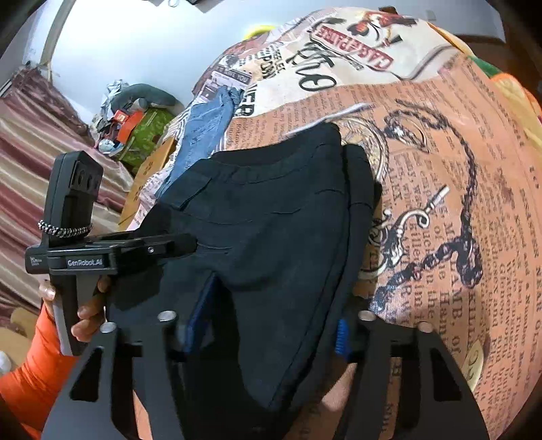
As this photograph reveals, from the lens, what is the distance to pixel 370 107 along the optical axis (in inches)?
7.38

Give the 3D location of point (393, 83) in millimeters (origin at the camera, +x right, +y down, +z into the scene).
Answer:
(169, -187, 190)

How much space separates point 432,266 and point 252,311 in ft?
0.362

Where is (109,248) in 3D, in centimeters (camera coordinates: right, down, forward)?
(-10.3, 1.6, 11.0)

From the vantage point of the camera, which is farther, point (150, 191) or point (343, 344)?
point (150, 191)

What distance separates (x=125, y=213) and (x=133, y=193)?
9.4 centimetres

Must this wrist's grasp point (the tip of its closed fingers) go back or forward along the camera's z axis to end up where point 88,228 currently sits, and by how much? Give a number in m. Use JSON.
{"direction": "forward", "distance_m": 0.038}

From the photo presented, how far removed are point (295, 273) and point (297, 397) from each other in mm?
71

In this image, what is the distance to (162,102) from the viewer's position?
4.298ft

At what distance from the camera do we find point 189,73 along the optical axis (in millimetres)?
1200

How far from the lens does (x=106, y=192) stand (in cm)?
135.3

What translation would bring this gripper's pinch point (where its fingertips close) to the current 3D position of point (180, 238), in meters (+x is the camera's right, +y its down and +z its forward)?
(-0.070, -0.026, 0.030)

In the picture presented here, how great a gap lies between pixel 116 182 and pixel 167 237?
1.764 metres

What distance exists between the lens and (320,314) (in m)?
0.095

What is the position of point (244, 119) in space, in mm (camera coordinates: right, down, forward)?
(-35, -170, 308)

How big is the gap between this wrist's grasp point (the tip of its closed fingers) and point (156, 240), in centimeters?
9.0

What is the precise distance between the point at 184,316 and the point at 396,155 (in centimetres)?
18.0

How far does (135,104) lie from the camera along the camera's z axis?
1.191 meters

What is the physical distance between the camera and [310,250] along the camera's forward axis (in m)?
0.115

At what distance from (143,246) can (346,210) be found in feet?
0.461

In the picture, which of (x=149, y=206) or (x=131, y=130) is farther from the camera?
(x=131, y=130)

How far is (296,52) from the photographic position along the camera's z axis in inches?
14.47

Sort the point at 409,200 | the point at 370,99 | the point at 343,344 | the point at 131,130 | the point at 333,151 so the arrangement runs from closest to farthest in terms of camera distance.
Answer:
the point at 343,344 → the point at 409,200 → the point at 333,151 → the point at 370,99 → the point at 131,130

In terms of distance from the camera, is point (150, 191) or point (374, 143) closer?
point (374, 143)

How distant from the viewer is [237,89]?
48.1cm

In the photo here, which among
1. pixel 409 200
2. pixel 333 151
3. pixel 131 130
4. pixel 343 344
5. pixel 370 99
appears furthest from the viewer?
pixel 131 130

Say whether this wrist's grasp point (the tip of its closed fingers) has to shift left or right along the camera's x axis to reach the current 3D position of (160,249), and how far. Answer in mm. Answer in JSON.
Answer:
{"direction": "left", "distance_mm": 81}
